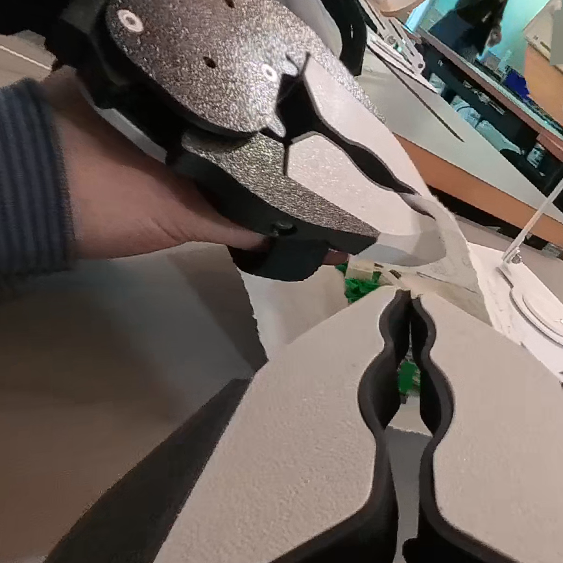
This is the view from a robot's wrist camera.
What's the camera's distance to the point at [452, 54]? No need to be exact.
285 cm
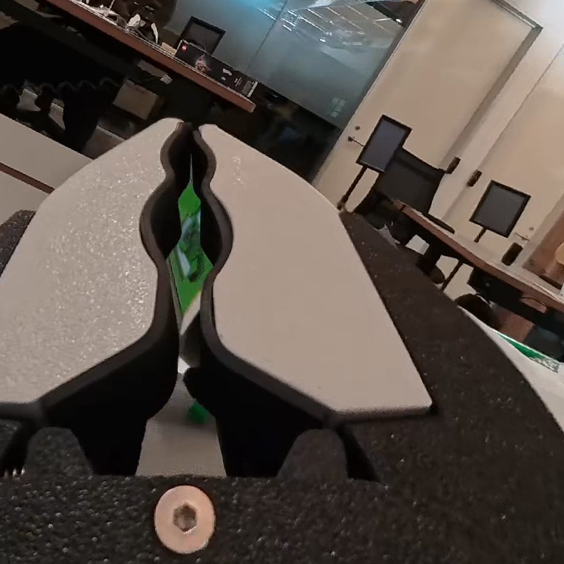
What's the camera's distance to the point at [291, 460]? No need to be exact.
6 cm
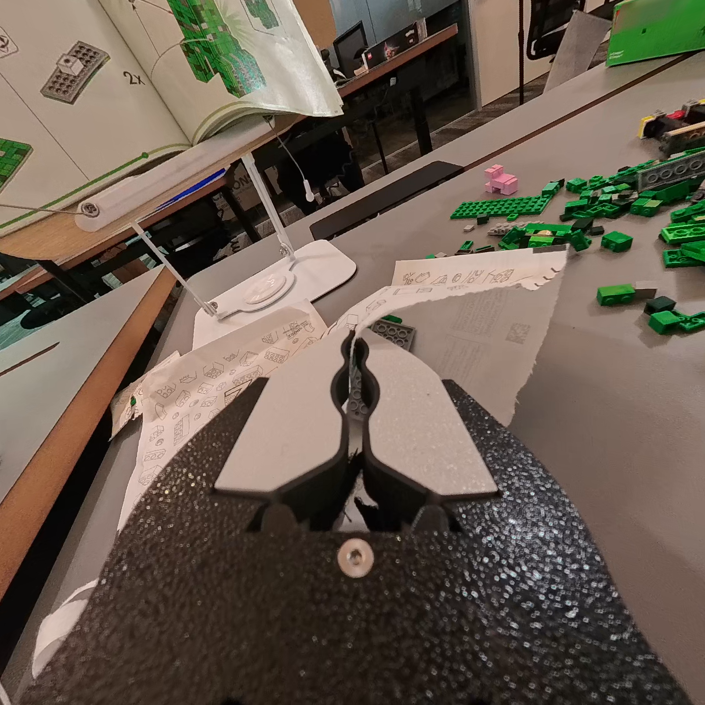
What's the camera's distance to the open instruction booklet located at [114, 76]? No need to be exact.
24 cm
